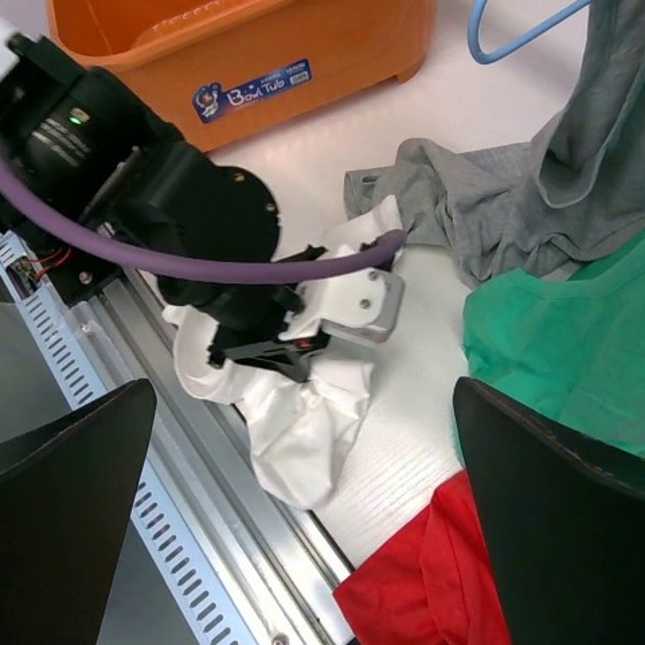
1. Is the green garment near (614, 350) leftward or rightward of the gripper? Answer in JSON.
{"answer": "right"}
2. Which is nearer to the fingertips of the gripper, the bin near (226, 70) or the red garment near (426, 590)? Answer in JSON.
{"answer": "red garment"}
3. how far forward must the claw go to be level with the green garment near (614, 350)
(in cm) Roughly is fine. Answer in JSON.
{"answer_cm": 8}
